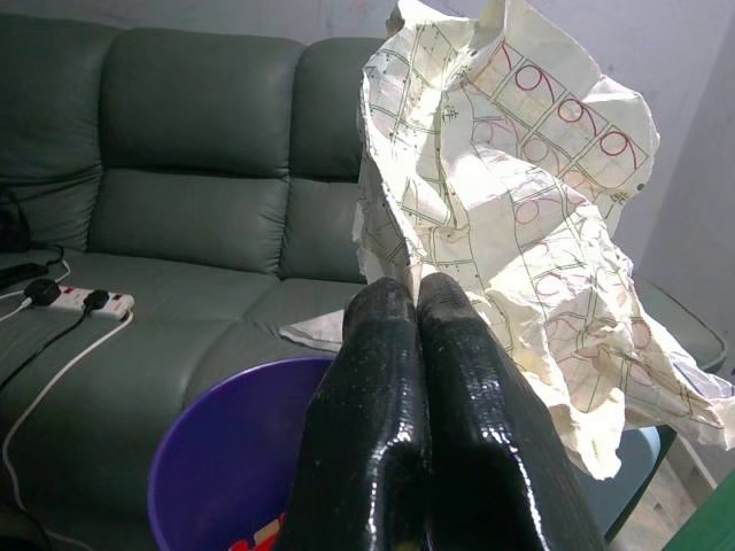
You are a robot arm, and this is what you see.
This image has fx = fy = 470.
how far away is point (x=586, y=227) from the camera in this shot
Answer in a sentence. Looking through the camera, point (x=586, y=227) is about 16.2 centimetres away.
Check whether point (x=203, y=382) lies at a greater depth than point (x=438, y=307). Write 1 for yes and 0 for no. 1
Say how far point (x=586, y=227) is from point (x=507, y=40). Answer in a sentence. The real-world distance between point (x=586, y=227) and point (x=507, y=40) is approximately 6.8 centimetres.
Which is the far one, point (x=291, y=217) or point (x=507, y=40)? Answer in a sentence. Seen from the camera, of point (x=291, y=217) and point (x=507, y=40) the further one is point (x=291, y=217).
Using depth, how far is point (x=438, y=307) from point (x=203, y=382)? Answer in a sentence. Between point (x=438, y=307) and point (x=203, y=382), the distance is 73.5 centimetres.
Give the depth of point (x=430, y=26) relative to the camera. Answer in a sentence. The distance between the lens and point (x=430, y=26) is 14.3 centimetres.
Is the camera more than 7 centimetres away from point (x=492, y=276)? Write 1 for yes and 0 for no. 1
